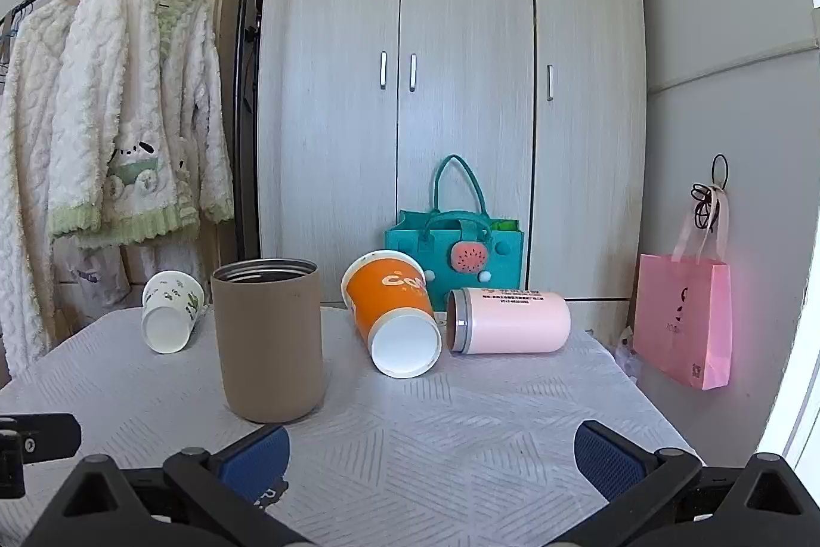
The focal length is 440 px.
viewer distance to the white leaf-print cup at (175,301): 38.4 cm
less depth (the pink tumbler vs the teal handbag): the pink tumbler
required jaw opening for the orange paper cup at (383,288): 6.7 cm
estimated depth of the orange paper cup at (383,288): 39.4 cm
